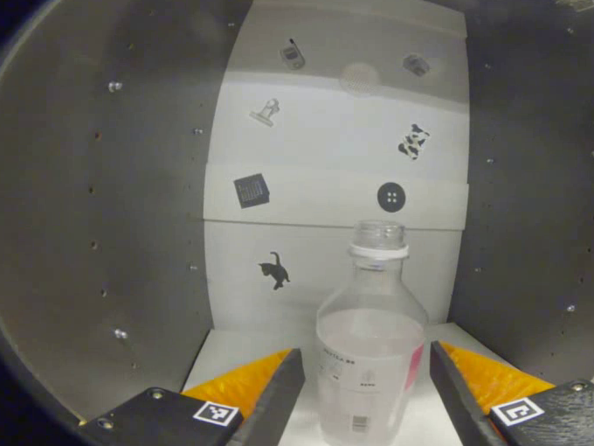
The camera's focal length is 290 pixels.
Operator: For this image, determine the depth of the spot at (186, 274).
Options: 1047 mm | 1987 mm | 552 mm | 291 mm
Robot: 291 mm
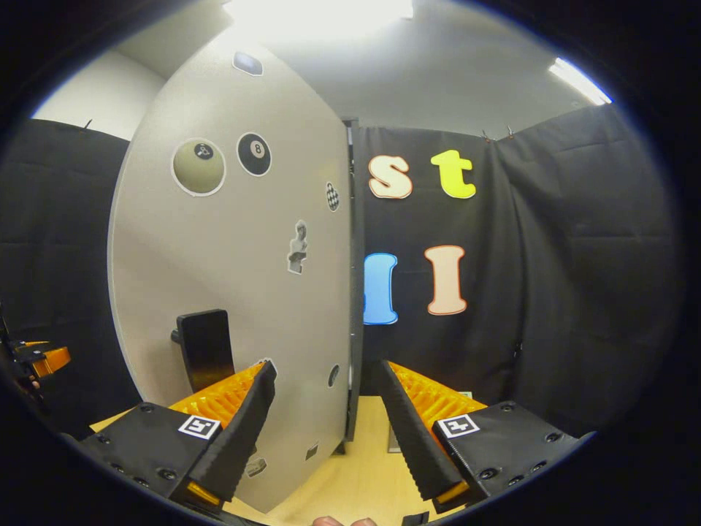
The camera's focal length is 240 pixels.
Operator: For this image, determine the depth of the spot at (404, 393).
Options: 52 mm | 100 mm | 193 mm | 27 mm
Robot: 100 mm
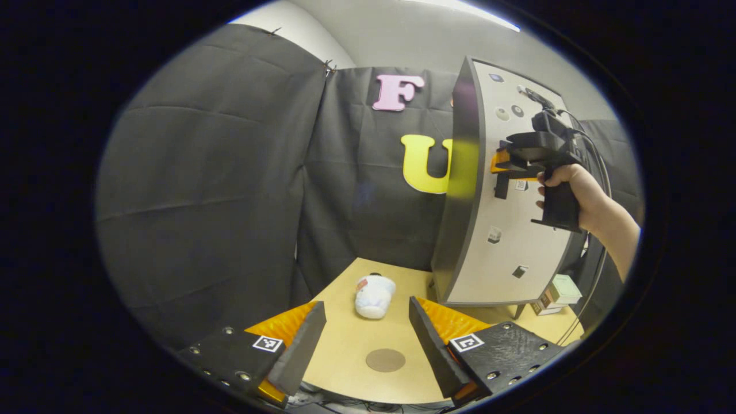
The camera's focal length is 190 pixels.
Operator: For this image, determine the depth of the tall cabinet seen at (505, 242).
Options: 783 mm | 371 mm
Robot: 371 mm
